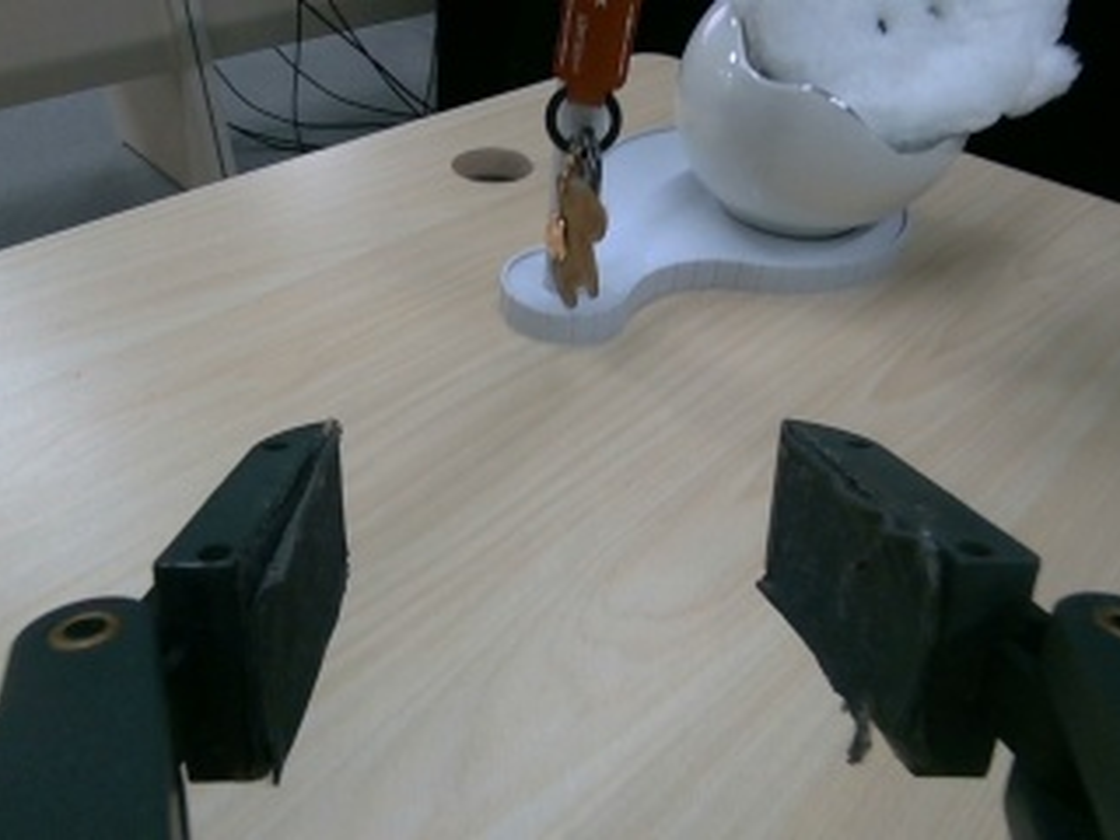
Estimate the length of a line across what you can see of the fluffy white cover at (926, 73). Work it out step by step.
Real size ≈ 13.3 cm
Edges: (761, 73), (1076, 73)
Size in pixels = 1076 - 761 = 315 px
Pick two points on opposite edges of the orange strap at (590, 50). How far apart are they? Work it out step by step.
Real size ≈ 2.6 cm
Edges: (557, 44), (629, 57)
Size in pixels = sqrt((629 - 557)^2 + (57 - 44)^2) = 73 px
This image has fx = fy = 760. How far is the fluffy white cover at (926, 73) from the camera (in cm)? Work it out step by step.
Depth = focal length * real size / size in pixels = 760 * 13.3 / 315 = 32.1 cm
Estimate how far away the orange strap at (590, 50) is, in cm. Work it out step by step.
Depth = focal length * real size / size in pixels = 760 * 2.6 / 73 = 27.1 cm
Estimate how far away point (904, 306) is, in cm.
35.8
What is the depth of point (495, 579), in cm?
24.0
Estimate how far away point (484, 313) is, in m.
0.345
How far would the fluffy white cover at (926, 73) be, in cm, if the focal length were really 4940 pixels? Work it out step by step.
Depth = focal length * real size / size in pixels = 4940 * 13.3 / 315 = 208.6 cm
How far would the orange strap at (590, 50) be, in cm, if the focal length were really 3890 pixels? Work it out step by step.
Depth = focal length * real size / size in pixels = 3890 * 2.6 / 73 = 138.5 cm
